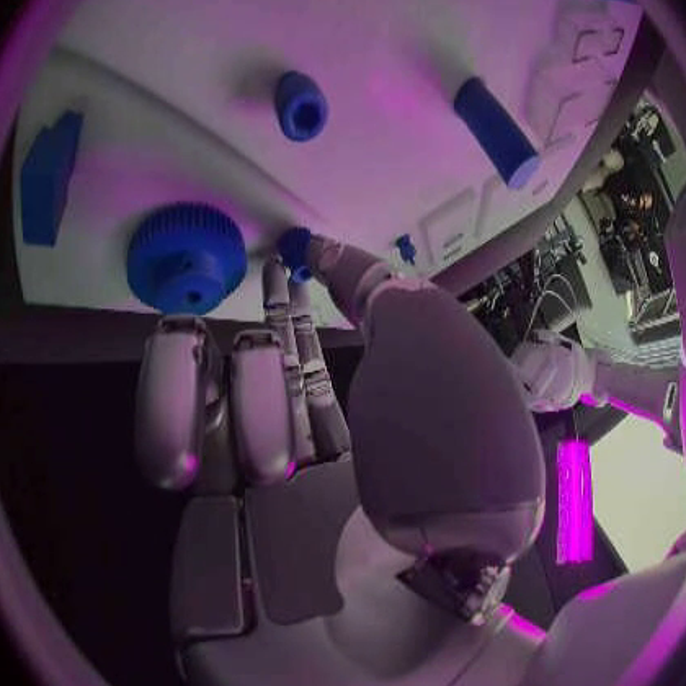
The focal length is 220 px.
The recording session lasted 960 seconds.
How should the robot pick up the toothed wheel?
Grip it gently by its raised central hub and lift it straight away from the board.
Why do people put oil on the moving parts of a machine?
Oil reduces friction and wear between the parts.
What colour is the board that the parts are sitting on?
White with a purple tint
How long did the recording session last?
The recording session lasted 960 seconds.
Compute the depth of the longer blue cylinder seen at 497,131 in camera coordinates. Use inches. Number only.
2.1
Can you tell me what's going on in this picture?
A robotic hand reaches toward a pale board holding several blue parts, including a toothed wheel and cylinders, with cluttered equipment in the background.
